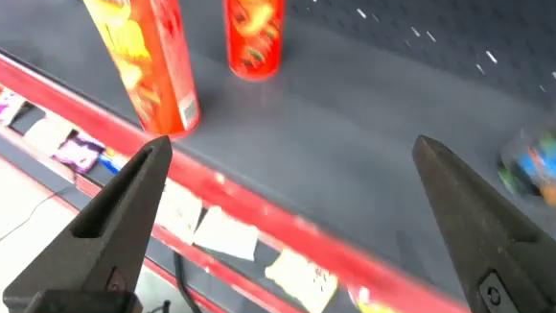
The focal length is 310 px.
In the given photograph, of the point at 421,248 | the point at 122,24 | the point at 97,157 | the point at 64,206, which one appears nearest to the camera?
the point at 122,24

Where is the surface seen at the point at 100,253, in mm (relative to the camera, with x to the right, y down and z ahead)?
(-42, 23, 72)

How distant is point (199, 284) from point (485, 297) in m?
1.077

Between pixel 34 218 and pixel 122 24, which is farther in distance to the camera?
pixel 34 218

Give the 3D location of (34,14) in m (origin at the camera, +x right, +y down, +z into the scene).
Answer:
(-0.376, -0.218, 0.474)

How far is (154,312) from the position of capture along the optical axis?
41.17 inches

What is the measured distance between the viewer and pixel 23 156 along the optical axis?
1259 mm

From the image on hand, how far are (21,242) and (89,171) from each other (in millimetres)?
717

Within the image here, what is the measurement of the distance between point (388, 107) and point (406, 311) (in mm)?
228

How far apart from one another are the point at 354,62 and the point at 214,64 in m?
0.192

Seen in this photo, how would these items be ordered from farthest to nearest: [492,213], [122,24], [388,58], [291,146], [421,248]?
[388,58] → [291,146] → [421,248] → [122,24] → [492,213]

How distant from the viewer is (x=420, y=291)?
0.901 feet

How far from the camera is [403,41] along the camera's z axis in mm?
447

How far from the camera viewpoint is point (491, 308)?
0.084 m

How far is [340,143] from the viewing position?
358 mm

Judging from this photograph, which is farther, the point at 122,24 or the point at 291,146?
the point at 291,146

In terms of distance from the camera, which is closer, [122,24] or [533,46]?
[122,24]

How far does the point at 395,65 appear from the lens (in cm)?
44.6

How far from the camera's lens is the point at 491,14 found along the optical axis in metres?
0.378

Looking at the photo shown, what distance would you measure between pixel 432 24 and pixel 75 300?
469mm

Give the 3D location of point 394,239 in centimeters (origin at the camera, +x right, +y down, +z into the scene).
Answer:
(10.6, 7.6, 29.4)

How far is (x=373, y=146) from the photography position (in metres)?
0.358

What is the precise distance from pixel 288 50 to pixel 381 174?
0.224 m
